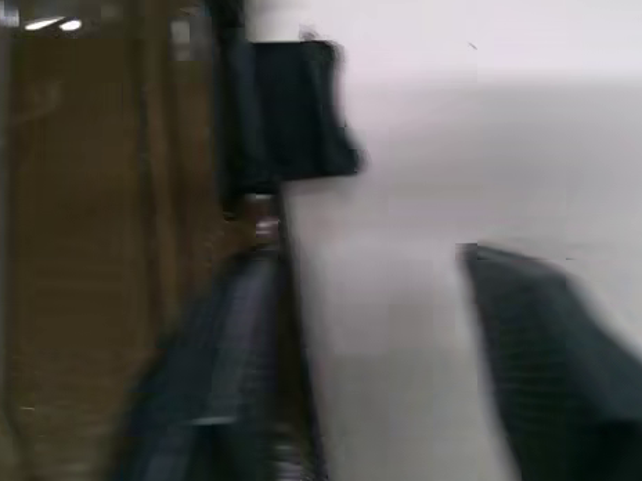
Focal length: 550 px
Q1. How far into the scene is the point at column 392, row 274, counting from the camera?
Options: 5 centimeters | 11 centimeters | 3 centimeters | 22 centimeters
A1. 11 centimeters

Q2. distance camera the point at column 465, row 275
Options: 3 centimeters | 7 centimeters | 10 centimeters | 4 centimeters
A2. 10 centimeters

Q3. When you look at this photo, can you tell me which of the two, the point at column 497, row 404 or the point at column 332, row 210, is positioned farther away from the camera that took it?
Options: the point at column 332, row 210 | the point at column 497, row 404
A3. the point at column 332, row 210

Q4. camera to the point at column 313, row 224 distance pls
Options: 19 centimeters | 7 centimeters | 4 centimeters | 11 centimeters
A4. 11 centimeters

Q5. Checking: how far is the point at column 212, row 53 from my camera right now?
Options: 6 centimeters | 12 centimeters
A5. 12 centimeters

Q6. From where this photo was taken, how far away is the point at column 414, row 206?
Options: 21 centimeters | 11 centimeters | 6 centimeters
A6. 11 centimeters

